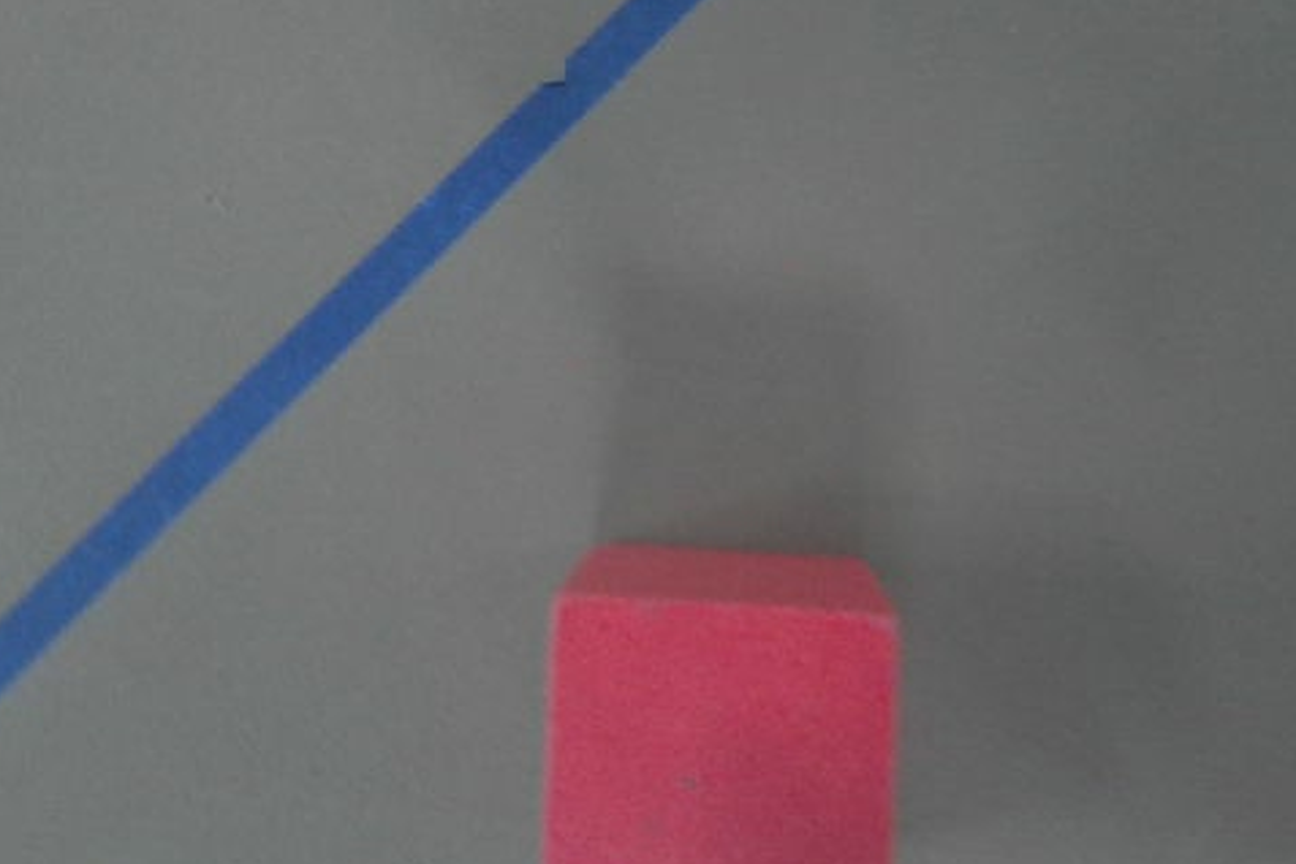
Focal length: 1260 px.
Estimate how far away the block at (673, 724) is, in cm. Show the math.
True size ≈ 5.0 cm
Opposite edges: (547, 724), (897, 724)
Size in pixels = 897 − 547 = 350 px
Depth = focal length × true size ÷ size in pixels = 1260 × 5.0 ÷ 350 = 18.0 cm
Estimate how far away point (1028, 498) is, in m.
0.23
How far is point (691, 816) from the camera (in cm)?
18.1
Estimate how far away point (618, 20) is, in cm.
23.9
